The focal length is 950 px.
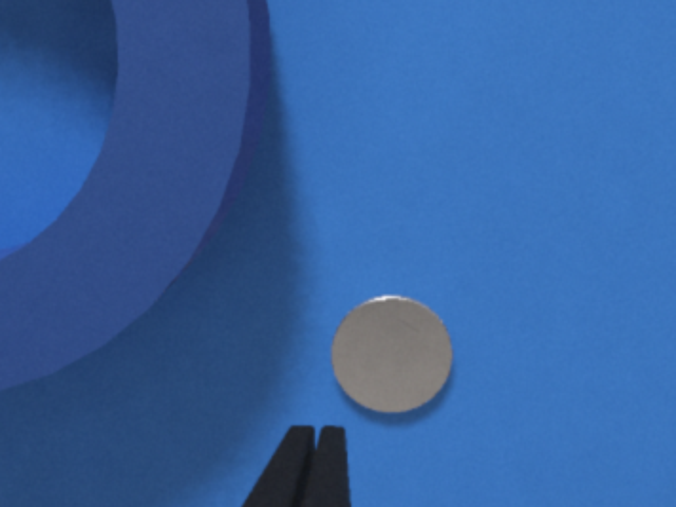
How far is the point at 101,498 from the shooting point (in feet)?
0.623

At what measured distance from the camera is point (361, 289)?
178 millimetres

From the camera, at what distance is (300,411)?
0.602 feet

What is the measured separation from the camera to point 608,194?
0.171 metres

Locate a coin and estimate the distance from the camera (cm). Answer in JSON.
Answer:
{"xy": [392, 354], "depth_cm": 17.8}
